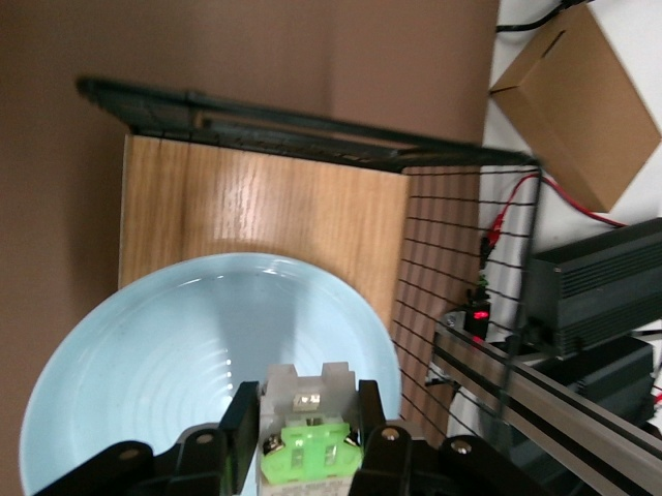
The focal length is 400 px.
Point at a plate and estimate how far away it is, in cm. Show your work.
Position in the image: (152, 366)
Edge pixels: (33, 393), (380, 320)
Apparent span = sqrt((380 - 33)**2 + (393 - 320)**2) = 355 px
Real span ~ 16.3 cm
Depth = focal length * real span / apparent span = 400 * 16.3 / 355 = 18.4 cm
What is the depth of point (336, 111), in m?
0.378
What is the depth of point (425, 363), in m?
0.462
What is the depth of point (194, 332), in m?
0.201
